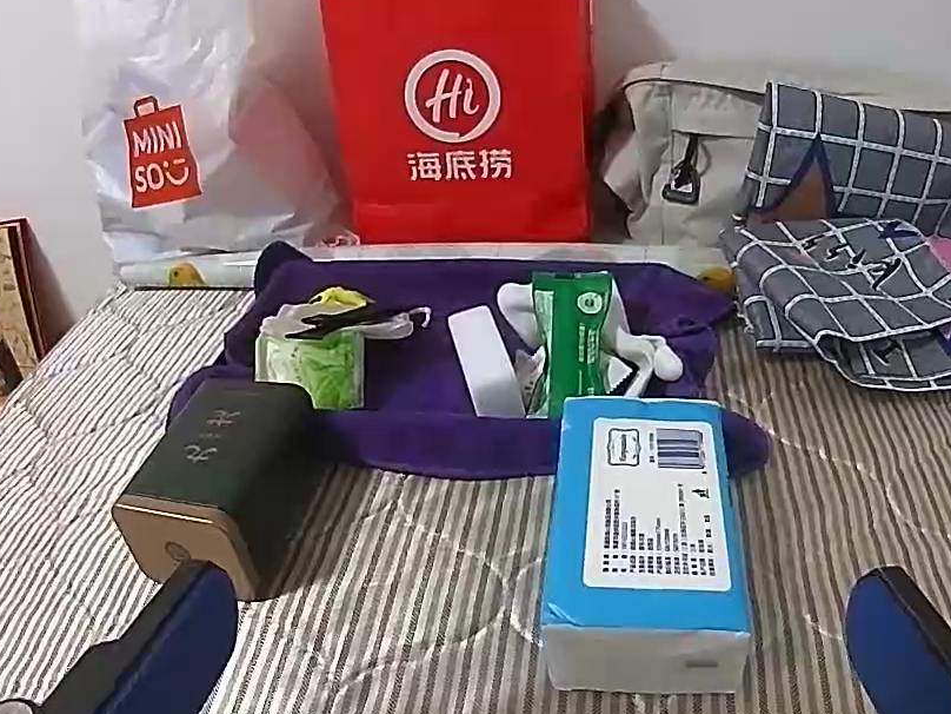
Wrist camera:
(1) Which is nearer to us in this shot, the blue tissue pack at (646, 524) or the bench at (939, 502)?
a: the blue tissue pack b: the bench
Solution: a
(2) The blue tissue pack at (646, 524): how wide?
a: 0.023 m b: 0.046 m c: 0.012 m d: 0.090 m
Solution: d
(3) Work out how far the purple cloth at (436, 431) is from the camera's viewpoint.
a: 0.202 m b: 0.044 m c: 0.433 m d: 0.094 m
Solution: c
